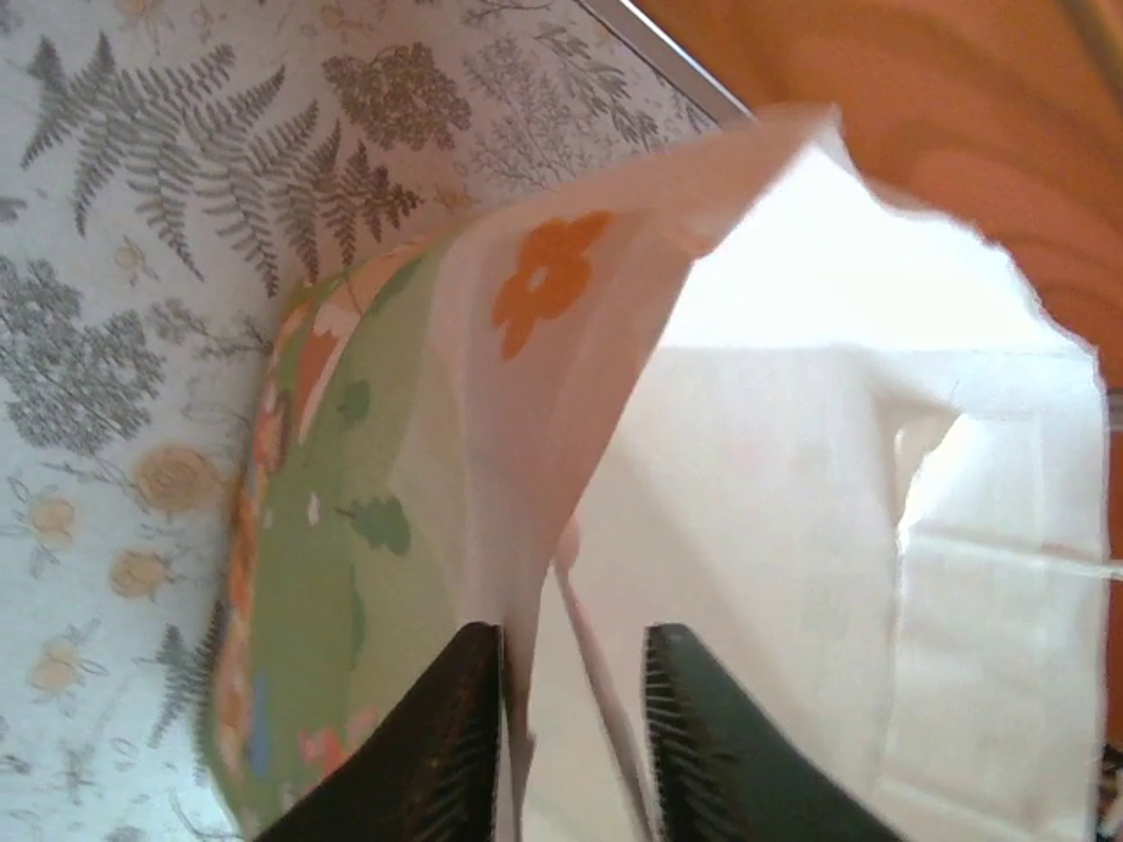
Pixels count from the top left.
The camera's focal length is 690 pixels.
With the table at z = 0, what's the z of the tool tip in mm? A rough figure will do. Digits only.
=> 245
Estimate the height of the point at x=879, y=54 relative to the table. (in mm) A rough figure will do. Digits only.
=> 82
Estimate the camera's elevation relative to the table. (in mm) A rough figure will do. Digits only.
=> 321
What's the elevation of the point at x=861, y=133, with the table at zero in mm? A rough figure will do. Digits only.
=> 36
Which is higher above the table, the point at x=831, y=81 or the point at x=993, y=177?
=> point at x=993, y=177
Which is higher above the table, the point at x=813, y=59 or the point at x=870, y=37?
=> point at x=870, y=37
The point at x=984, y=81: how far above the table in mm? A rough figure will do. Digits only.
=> 122
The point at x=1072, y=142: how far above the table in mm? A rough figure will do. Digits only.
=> 144
